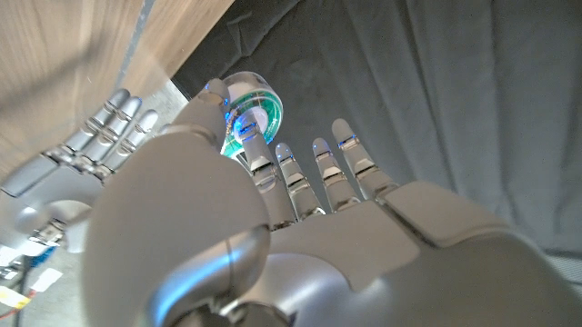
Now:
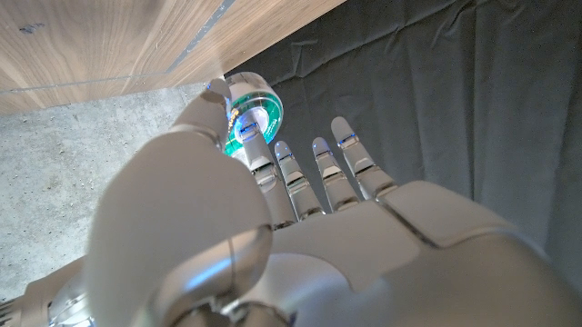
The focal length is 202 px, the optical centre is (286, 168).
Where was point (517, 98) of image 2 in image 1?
[445, 13]
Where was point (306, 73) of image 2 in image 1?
[252, 49]
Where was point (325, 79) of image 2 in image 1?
[272, 50]
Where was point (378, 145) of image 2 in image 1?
[340, 98]
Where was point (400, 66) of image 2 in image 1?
[338, 15]
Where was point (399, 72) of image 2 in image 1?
[338, 20]
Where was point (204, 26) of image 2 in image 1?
[131, 41]
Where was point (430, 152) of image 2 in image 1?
[386, 88]
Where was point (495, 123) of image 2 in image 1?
[432, 43]
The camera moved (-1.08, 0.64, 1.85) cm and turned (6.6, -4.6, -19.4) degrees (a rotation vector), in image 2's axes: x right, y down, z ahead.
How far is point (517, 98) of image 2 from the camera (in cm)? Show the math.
Match in image 1: (445, 13)
Lens distortion: small, but non-square pixels can throw off triangulation
Depth by eye ≈ 32.9 cm
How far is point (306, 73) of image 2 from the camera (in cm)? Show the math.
Match in image 1: (252, 49)
Lens distortion: small, but non-square pixels can throw off triangulation
Depth by eye ≈ 59.5 cm
